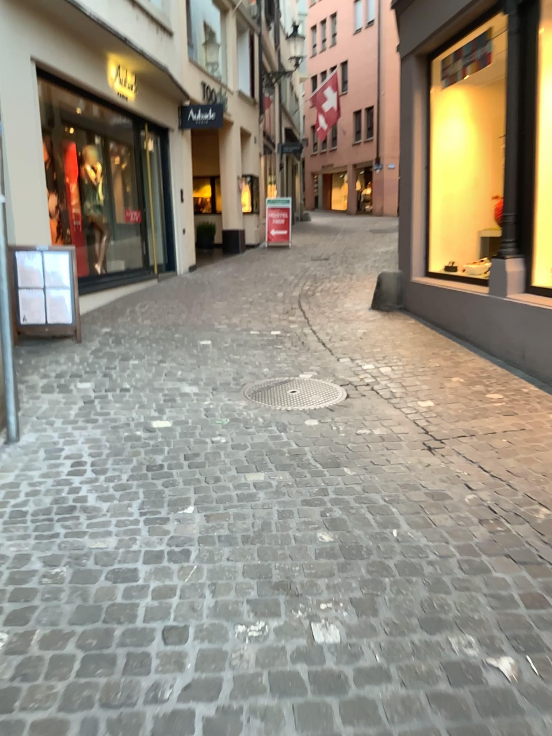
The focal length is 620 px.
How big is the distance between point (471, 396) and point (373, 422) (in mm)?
845

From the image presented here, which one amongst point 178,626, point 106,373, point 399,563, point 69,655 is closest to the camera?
point 69,655

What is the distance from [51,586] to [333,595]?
921 millimetres

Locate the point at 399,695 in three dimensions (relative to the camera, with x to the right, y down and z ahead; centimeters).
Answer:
(32, 86, 159)

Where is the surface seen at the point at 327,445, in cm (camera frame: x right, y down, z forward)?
(28, 45, 325)

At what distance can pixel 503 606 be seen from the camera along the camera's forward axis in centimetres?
195

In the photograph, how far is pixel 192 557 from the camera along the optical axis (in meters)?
2.19

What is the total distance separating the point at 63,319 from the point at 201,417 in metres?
1.78

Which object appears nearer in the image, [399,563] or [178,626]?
[178,626]

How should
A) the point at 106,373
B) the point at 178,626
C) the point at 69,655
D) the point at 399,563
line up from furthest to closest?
the point at 106,373 → the point at 399,563 → the point at 178,626 → the point at 69,655

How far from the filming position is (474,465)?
3012 mm

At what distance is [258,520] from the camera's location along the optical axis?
8.09 ft

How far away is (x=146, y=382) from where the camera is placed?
424 centimetres

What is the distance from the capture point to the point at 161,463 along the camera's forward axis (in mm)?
2986

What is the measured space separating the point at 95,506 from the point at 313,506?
91 centimetres

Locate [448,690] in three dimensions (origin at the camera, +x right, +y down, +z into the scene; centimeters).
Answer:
(45, 86, 161)

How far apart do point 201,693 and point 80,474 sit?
148cm

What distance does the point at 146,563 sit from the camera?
7.05 feet

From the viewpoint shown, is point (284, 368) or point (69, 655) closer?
point (69, 655)

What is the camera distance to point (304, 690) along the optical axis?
1.60 meters

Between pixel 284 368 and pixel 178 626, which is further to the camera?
pixel 284 368

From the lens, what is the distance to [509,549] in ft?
7.50

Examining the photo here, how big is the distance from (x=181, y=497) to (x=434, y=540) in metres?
1.06
